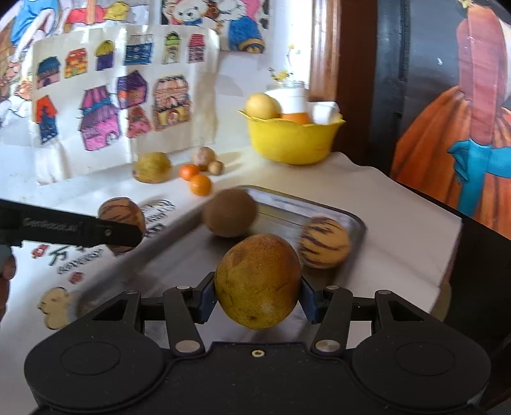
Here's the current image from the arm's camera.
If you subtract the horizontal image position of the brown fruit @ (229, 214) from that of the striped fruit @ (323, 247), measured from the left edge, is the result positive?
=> yes
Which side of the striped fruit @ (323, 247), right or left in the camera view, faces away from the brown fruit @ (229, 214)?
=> right
